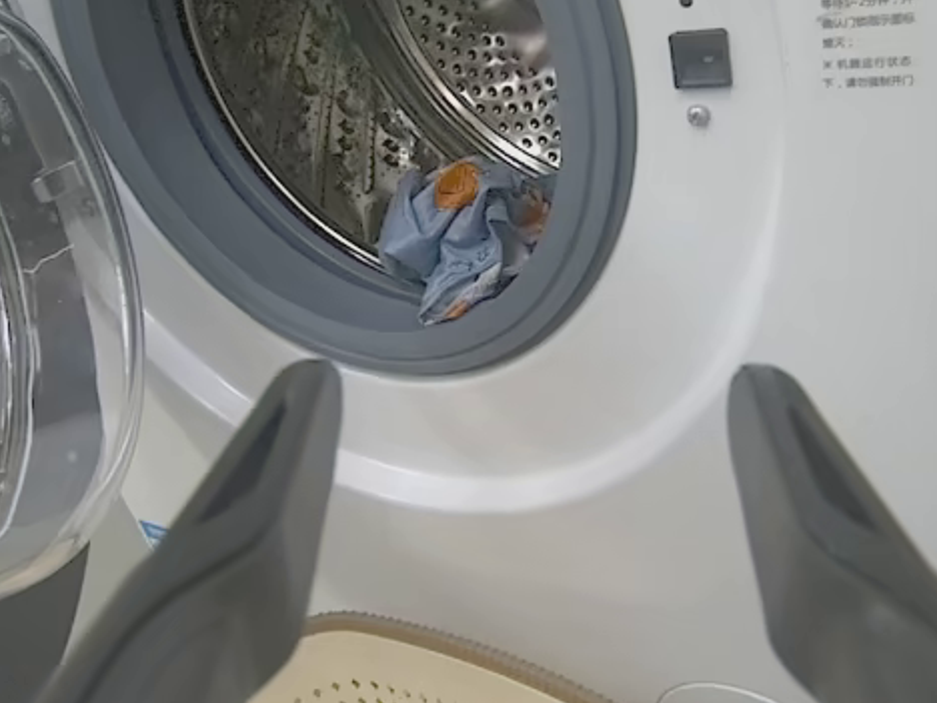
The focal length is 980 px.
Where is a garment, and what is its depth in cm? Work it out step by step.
Position in the image: (467, 215)
Endpoints: (426, 324), (487, 161)
Apparent span = √((487 − 426)² + (324 − 161)²) = 174 px
Real span ≈ 10.0 cm
Distance from the camera = focal length × real span ÷ apparent span = 980 × 10.0 ÷ 174 = 56.3 cm
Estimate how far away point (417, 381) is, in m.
0.547
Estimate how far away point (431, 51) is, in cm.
88.4
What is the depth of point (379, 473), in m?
0.588
